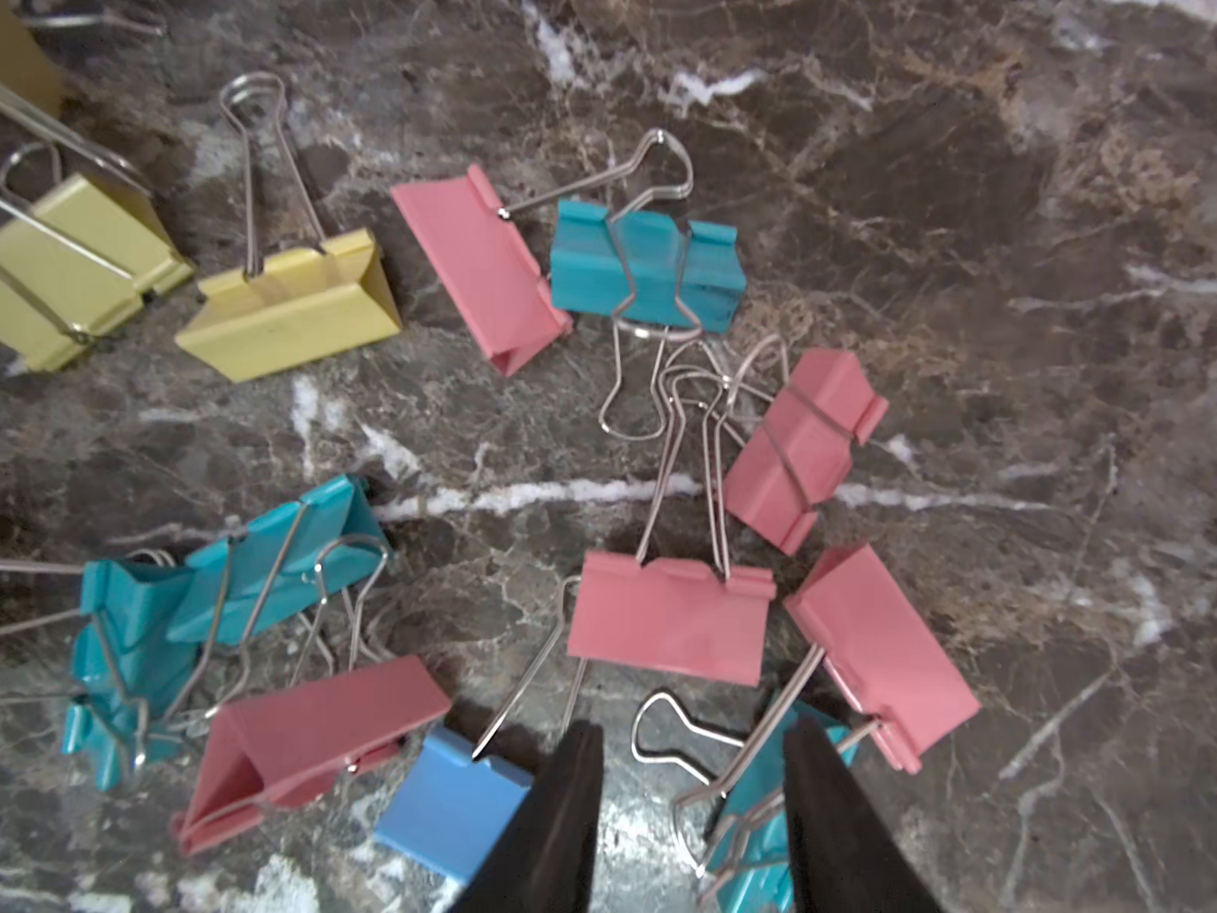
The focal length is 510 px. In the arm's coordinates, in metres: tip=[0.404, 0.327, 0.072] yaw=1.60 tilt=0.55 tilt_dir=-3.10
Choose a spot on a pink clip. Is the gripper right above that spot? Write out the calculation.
Pink clip: at (672, 621)
Going straight down, the gripper lands at: (688, 681)
Error right in the picture ≈ -0.005 m
Error up in the picture ≈ 0.015 m
Picture right, in the arm's axes = (cos(yaw), sin(yaw)) = (cos(1.60), sin(1.60)) = (-0.029, 1.000)
Picture up, in the arm's axes = (-sin(yaw), cos(yaw)) = (-1.000, -0.029)
Move = error right × picture right + error up × picture up = -0.005 × (-0.029, 1.000) + 0.015 × (-1.000, -0.029) = (-0.015, -0.005) m
Goal = tip + move = (0.404, 0.327) + (-0.015, -0.005) = (0.389, 0.322) m
Length of the move = √((-0.015)² + (-0.005)²) = 0.016 m
Lined up (within 0.02 m)? 0.016 < 0.02, so yes
